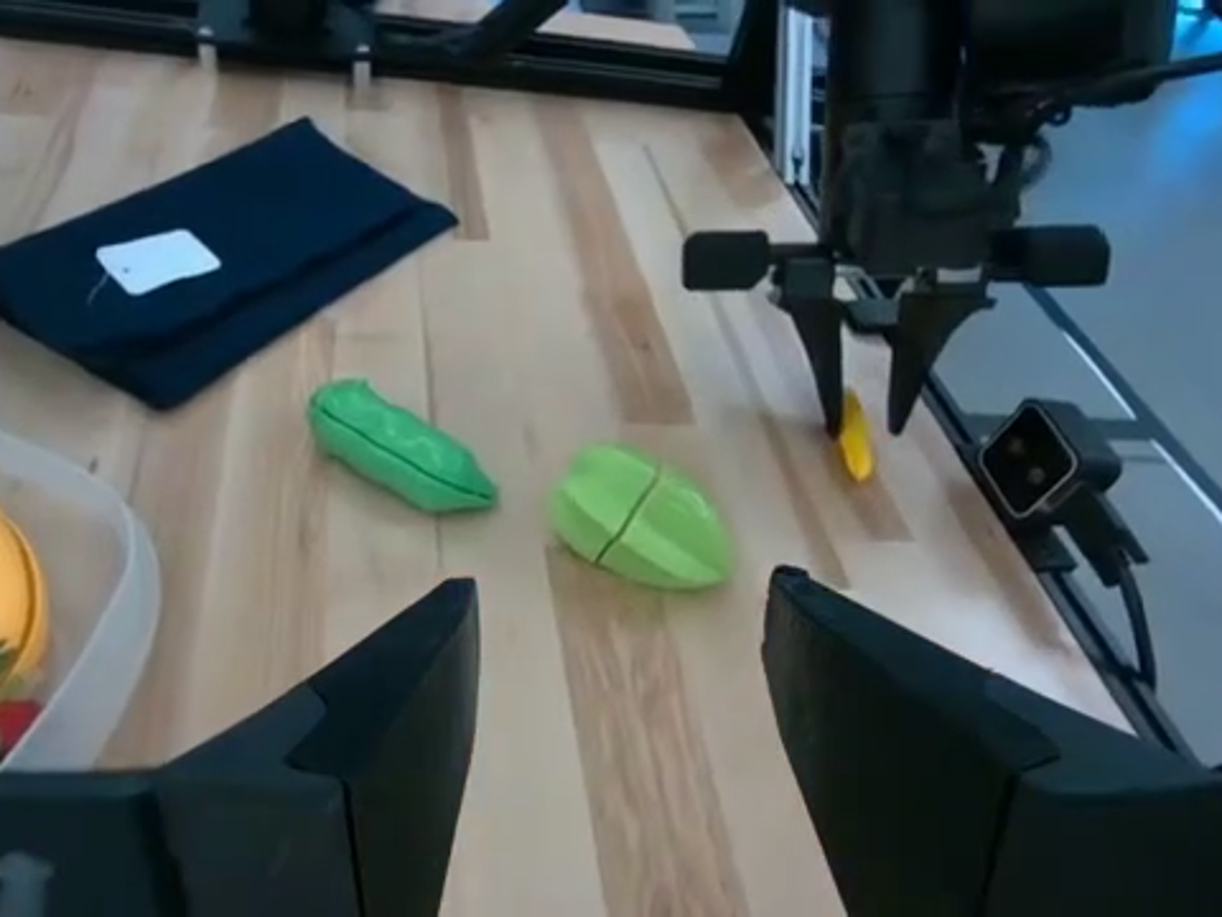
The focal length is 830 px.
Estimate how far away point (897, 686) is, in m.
0.072
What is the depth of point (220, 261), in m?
0.426
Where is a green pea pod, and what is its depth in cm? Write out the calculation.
Position in the image: (370, 431)
Edges: (312, 394), (482, 506)
Span in the image = sqrt((482 - 312)^2 + (506 - 394)^2) = 204 px
True span ≈ 8.7 cm
Distance = focal length * true span / span in the image = 830 * 8.7 / 204 = 35.4 cm
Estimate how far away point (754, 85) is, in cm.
67.6
